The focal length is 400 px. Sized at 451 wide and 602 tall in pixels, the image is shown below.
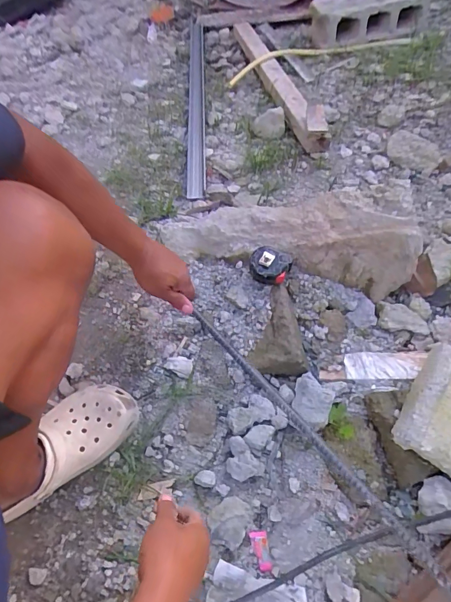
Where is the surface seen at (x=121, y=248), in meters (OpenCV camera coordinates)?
(-0.148, -0.074, 0.564)

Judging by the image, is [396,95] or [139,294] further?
[396,95]

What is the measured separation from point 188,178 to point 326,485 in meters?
0.83

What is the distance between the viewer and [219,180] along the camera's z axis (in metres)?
1.10

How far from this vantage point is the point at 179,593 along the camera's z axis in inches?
14.58

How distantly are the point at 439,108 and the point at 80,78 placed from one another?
1.25 m

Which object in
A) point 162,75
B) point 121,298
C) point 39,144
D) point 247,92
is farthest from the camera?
point 162,75

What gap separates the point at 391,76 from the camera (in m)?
1.27

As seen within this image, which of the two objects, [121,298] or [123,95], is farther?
[123,95]

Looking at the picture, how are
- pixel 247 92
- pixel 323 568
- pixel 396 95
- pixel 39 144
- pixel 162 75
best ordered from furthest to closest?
pixel 162 75
pixel 247 92
pixel 396 95
pixel 323 568
pixel 39 144

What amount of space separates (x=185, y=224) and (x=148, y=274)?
32.3 centimetres

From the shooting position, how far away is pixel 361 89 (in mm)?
1323

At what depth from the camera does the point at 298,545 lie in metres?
0.59

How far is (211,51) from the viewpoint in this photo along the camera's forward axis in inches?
63.92

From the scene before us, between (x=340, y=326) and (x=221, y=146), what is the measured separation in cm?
68.2

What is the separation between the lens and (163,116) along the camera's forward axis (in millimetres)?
1300

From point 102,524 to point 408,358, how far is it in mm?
591

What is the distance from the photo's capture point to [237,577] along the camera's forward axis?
54.9cm

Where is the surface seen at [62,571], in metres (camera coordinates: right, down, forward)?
(-0.238, 0.395, 0.553)

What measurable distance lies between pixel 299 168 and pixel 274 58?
52.1 cm

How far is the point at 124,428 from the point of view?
0.62 metres

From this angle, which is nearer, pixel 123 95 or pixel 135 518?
pixel 135 518

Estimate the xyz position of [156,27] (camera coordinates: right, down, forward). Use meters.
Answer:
(-0.294, -1.153, 1.732)
